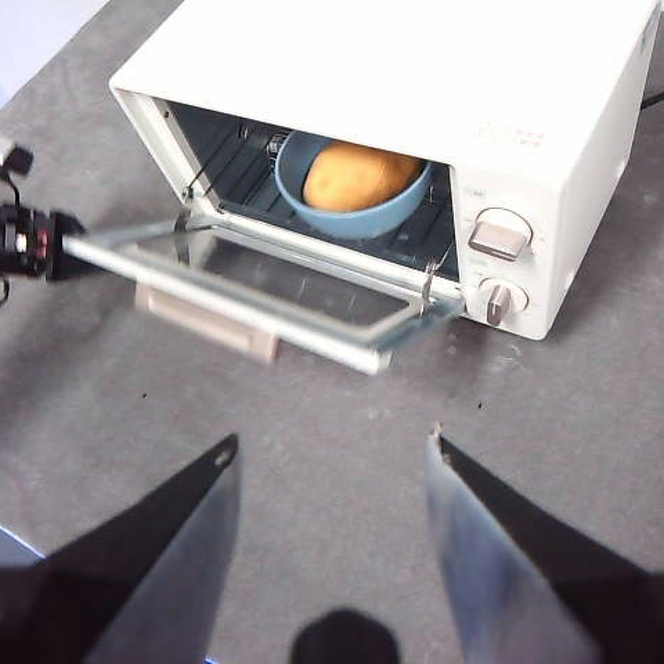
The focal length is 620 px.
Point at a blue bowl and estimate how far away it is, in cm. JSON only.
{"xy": [358, 224], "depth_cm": 45.6}
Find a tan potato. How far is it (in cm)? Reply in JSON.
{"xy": [353, 176], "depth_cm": 45.0}
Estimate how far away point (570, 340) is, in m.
0.51
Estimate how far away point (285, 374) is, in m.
0.56
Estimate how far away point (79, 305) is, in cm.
65.3
